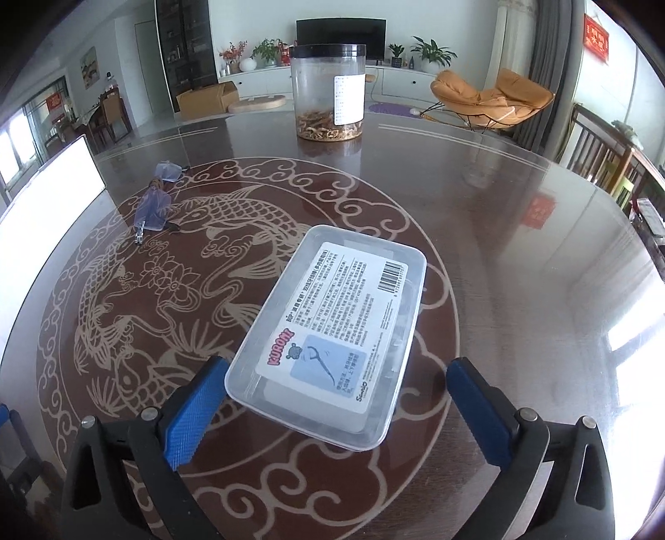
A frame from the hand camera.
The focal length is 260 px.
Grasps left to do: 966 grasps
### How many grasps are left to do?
There are 966 grasps left to do.

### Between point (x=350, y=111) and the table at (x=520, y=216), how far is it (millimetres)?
207

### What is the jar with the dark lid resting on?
The jar is resting on the glossy table.

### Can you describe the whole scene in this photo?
A glossy dark table with a round decorative pattern fills the foreground, holding a clear plastic box with a white label, a jar with a dark lid and a pair of glasses. Two gripper fingers with blue pads reach in from the bottom edge. Behind the table is a bright room with a tan lounge chair, a white cabinet, potted plants and a dark screen.

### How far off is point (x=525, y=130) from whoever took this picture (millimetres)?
1503

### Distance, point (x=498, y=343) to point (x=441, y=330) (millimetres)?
36

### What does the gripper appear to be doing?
It appears to be reaching to pick up the labelled plastic box.

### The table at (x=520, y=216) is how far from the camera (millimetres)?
187

